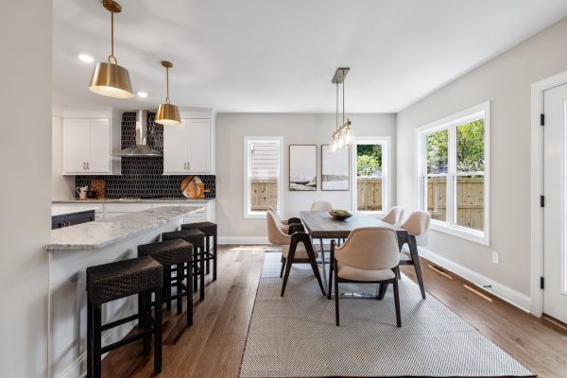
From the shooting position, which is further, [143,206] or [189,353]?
[143,206]

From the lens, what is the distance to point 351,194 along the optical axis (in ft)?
16.9

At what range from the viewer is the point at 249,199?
17.0 ft

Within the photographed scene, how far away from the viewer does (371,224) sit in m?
2.90

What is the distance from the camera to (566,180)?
220 centimetres

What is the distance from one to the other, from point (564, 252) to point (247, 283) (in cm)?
309

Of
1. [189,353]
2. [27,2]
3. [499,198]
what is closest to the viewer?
[27,2]

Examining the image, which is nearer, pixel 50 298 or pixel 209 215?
pixel 50 298

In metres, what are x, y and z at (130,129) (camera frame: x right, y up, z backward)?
(-3.00, 1.16, -5.04)

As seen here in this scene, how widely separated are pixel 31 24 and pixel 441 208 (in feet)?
15.4

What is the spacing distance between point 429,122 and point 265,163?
2964 millimetres

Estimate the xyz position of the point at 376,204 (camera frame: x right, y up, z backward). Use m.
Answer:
(1.90, -0.32, -5.25)

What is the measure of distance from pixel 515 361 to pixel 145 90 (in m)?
4.96

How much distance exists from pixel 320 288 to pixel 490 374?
59.5 inches

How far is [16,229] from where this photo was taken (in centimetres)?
127

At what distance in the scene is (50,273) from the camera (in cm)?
144

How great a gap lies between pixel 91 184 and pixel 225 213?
2683 millimetres

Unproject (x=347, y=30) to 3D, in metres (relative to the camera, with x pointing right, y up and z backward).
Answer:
(0.58, 1.45, -2.35)

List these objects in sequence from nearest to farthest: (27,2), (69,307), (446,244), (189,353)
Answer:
(27,2) → (69,307) → (189,353) → (446,244)

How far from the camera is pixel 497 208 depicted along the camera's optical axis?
2.83m

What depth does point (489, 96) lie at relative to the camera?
9.64 ft

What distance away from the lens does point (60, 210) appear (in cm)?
342

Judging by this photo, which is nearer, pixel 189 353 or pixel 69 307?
pixel 69 307
